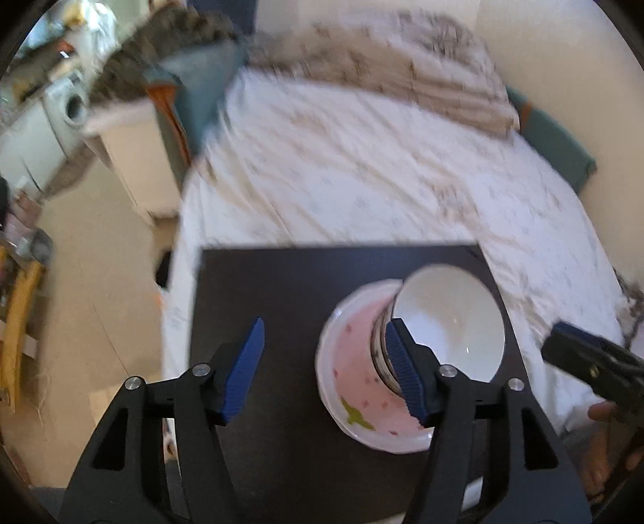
Q: The white printed sheet at (362, 173) to the black mat at (282, 290), how far? Roughly is fine.
A: The segment joining the white printed sheet at (362, 173) and the black mat at (282, 290) has a length of 300 mm.
Q: The beige blanket at (423, 73) to the white cabinet at (133, 161), how far? Roughly is fine.
A: The segment joining the beige blanket at (423, 73) and the white cabinet at (133, 161) has a length of 1142 mm.
Q: The pink plate at (378, 443) to pixel (349, 219), how far? Roughly is fine.
A: The segment joining the pink plate at (378, 443) and pixel (349, 219) has a length of 331 mm.
Q: Pixel (355, 354) to pixel (369, 440), how far? Roughly is fine.
A: The segment joining pixel (355, 354) and pixel (369, 440) has a length of 99 mm.
